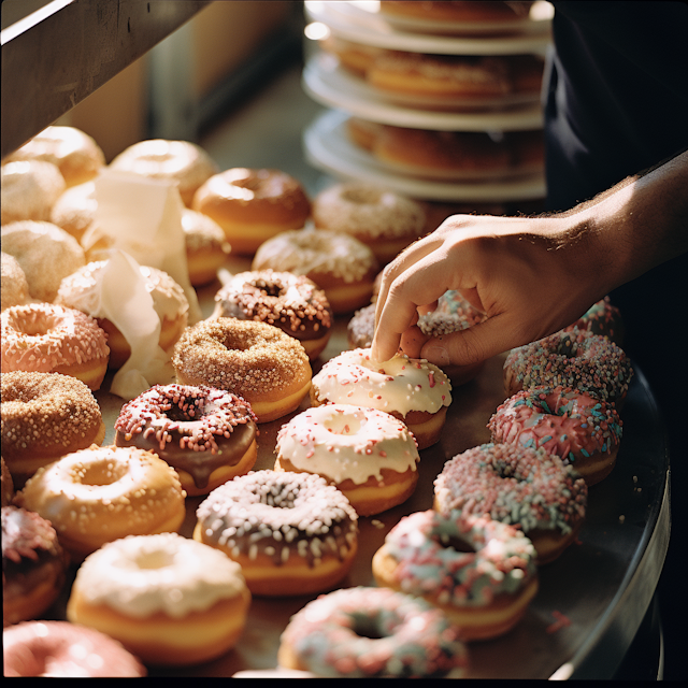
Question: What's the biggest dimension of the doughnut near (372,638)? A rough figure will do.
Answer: 3 in

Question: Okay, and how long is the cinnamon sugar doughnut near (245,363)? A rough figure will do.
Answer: 3 in

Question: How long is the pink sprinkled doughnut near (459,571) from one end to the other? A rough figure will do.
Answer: 3 in

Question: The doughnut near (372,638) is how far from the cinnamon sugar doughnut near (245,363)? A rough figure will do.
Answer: 10 in

